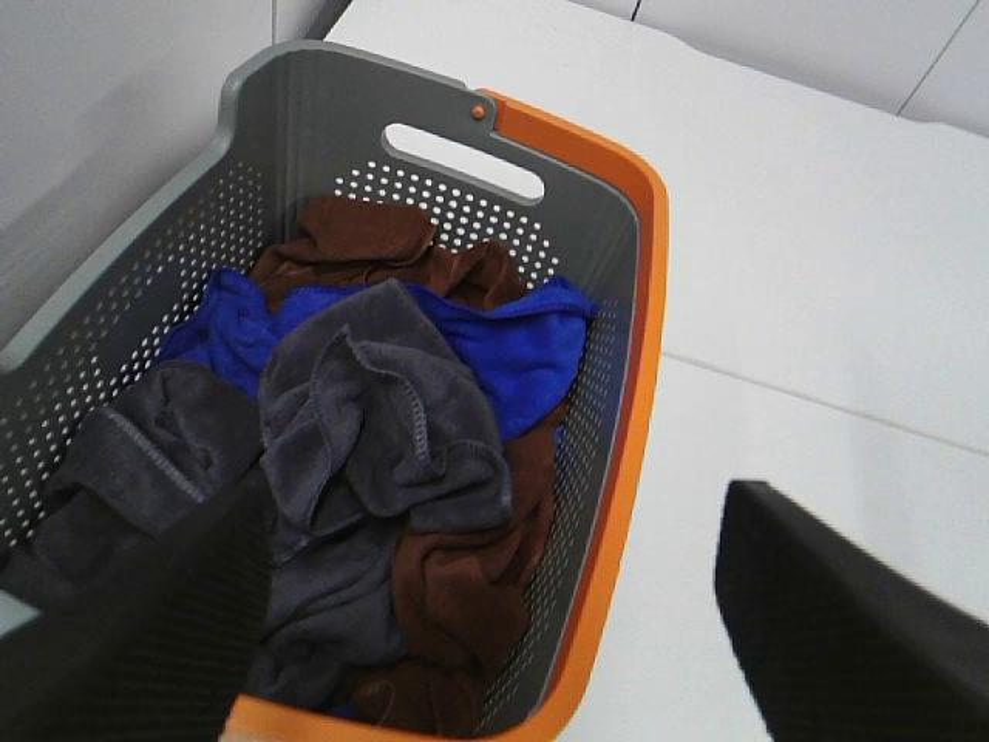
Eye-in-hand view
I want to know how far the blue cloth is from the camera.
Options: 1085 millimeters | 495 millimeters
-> 495 millimeters
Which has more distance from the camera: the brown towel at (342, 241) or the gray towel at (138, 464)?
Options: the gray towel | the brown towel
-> the brown towel
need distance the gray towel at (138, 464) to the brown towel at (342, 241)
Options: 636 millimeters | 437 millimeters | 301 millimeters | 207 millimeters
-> 207 millimeters
